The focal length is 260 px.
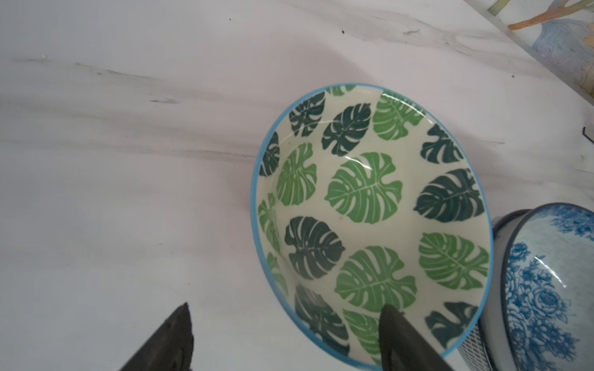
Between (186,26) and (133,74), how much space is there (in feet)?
0.16

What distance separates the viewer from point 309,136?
0.14 meters

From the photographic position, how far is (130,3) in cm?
16.5

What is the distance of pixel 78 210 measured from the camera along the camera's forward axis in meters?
0.14

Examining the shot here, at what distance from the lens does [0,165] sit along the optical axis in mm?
131

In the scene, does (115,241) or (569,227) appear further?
(569,227)

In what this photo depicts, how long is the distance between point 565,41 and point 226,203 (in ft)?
1.41

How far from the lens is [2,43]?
0.454ft

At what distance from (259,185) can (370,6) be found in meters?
0.21

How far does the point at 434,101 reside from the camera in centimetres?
23.8

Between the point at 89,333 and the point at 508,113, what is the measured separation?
371 mm

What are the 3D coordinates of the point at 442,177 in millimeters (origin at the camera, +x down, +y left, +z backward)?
(-4, -82, -152)

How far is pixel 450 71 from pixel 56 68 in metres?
0.31

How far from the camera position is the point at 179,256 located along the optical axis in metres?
0.15

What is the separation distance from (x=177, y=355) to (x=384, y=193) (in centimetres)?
13.6

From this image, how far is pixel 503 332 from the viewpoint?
0.13 meters

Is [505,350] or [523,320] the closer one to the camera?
[505,350]

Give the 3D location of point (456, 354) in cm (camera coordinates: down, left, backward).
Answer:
(11.5, -11.5, -20.3)

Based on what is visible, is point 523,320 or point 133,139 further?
point 523,320

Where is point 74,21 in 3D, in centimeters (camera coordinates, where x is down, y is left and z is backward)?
(-9.5, 13.7, -15.2)

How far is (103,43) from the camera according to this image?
0.511ft

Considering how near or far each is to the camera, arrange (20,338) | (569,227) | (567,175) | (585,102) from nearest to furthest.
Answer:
(20,338), (569,227), (567,175), (585,102)

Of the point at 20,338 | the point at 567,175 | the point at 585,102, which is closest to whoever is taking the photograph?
the point at 20,338
